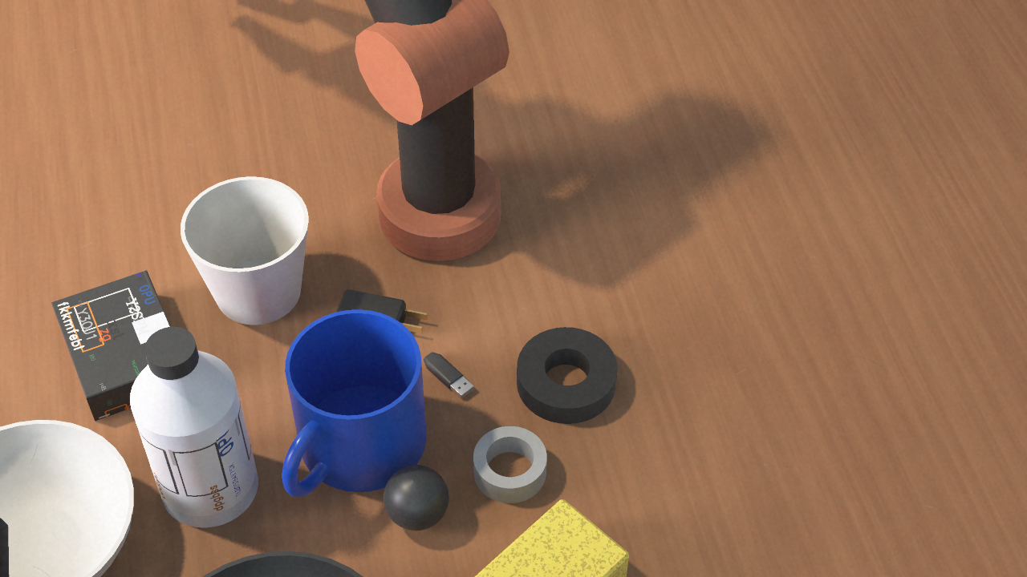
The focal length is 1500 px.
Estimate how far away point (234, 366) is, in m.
1.073
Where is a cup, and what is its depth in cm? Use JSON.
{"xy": [249, 240], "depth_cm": 111.8}
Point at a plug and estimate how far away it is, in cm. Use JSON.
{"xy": [448, 374], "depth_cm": 105.9}
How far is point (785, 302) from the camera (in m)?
1.113
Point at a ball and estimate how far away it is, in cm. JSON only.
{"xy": [416, 498], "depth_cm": 95.9}
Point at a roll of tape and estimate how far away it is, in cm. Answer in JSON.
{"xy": [513, 444], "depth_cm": 102.0}
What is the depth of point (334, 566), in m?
0.928
